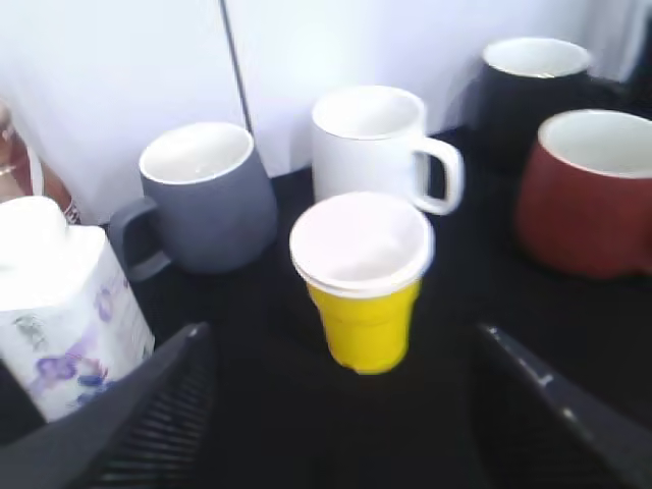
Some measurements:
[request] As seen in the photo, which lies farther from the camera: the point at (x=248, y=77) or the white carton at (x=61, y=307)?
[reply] The point at (x=248, y=77), by depth.
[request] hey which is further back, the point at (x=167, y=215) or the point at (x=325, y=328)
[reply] The point at (x=167, y=215) is deeper.
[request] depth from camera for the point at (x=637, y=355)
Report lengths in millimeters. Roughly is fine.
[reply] 269 mm, roughly.
